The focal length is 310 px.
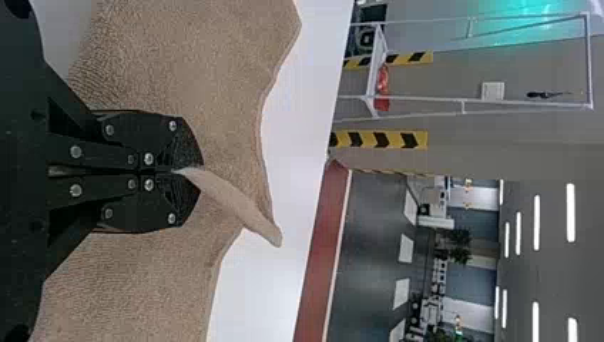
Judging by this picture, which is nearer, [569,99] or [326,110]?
[326,110]

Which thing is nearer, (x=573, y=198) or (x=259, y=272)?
(x=259, y=272)

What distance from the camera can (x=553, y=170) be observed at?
204.4cm

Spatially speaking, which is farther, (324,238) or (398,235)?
(398,235)

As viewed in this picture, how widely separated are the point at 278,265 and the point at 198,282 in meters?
0.162

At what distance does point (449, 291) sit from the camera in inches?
439.45

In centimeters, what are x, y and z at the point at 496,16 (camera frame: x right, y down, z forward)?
(115.7, -93.5, 186.7)

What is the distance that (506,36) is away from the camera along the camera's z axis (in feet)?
6.404

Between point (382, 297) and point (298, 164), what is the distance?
513.9 cm

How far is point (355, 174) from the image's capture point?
3.408 metres

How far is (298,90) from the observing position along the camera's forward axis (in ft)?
1.458

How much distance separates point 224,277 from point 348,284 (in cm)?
334.5

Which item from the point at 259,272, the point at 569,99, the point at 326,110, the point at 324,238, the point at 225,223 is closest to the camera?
the point at 225,223

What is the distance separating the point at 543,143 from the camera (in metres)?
1.721

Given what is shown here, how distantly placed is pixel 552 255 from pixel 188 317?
7.367 m

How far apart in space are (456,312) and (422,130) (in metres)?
11.198

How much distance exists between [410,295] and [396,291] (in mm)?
2009

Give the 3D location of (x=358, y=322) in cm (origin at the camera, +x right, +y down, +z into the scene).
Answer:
(65.0, 192.9, 388.0)

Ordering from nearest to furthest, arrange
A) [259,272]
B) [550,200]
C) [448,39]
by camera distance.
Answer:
1. [259,272]
2. [448,39]
3. [550,200]

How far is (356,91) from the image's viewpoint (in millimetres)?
2320

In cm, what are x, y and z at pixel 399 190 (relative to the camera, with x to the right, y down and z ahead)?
(172.1, 38.0, 573.0)

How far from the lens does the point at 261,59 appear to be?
1.074 feet

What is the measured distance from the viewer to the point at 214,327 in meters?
0.324
